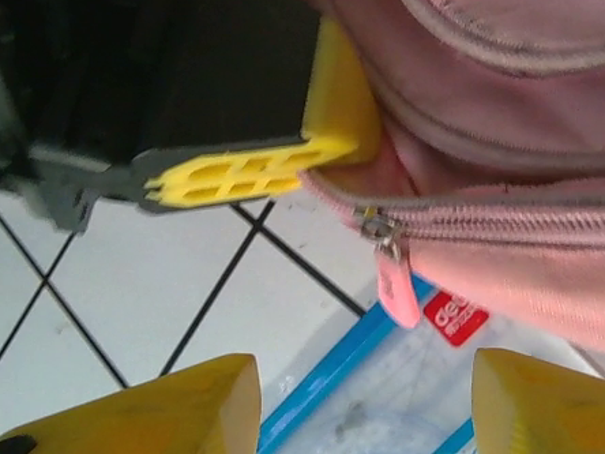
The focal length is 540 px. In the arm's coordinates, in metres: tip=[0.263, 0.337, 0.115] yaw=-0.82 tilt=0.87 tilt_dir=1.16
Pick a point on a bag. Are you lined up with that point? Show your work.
Bag: pixel (564, 15)
Spot straight below the gripper: (491, 366)
Error right in the image ≈ 0.040 m
Error up in the image ≈ 0.084 m
Image right, in the arm's axes = (cos(yaw), sin(yaw)) = (cos(-0.82), sin(-0.82)) = (0.682, -0.731)
Image up, in the arm's axes = (-sin(yaw), cos(yaw)) = (0.731, 0.682)
Move = error right · image right + error up · image up = 0.040 · (0.682, -0.731) + 0.084 · (0.731, 0.682) = (0.089, 0.028) m
Target = tip + move = (0.263, 0.337) + (0.089, 0.028) = (0.352, 0.365) m
Distance to move = √(0.089² + 0.028²) = 0.093 m
Lined up (within 0.02 m)? 0.093 ≥ 0.02, so no
